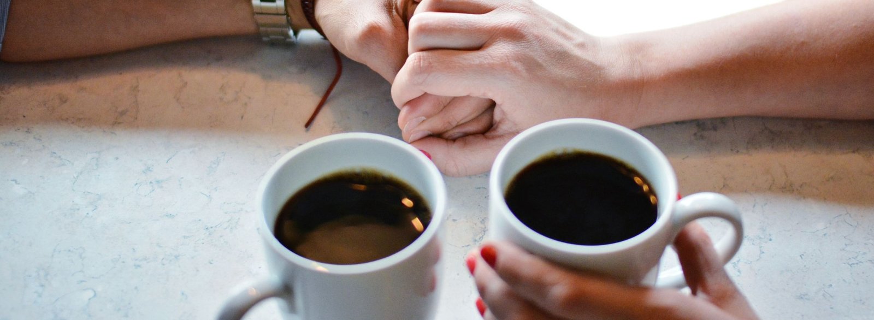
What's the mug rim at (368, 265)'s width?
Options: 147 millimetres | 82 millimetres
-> 82 millimetres
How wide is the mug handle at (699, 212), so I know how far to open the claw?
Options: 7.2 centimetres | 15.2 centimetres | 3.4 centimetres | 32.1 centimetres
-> 3.4 centimetres
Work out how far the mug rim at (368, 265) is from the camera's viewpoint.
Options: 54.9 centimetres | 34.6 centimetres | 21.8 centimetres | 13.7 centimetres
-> 34.6 centimetres
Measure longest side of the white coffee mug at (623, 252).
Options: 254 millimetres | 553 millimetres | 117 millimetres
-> 117 millimetres
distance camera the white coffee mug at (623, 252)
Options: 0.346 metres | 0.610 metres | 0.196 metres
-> 0.346 metres
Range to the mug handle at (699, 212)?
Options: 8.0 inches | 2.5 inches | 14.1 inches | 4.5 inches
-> 14.1 inches
